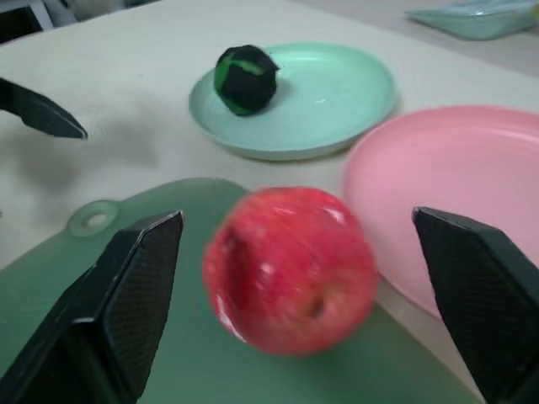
Distance of the apple from the lens?
A: 5.6 cm
B: 10.4 cm
Answer: B
Judging by the image, how wide do you think the apple is?
A: 5.9 cm
B: 12.3 cm
Answer: A
